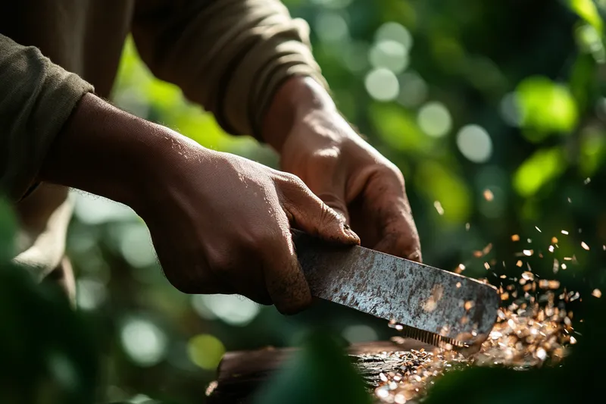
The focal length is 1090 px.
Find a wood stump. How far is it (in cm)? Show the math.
Position in the image: (270, 359)
Edges: (209, 386), (429, 346)
Size in pixels = √((429 - 209)² + (386 - 346)²) = 224 px
Physical size ≈ 23.3 cm
Distance = focal length · physical size / size in pixels = 1090 · 23.3 / 224 = 113.4 cm
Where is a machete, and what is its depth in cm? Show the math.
Position in the image: (400, 291)
Edges: (297, 255), (494, 323)
Size in pixels = √((494 - 297)² + (323 - 255)²) = 208 px
Physical size ≈ 18.9 cm
Distance = focal length · physical size / size in pixels = 1090 · 18.9 / 208 = 99.0 cm
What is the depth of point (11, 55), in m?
0.947
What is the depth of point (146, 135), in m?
0.965
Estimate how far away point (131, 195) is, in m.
0.992
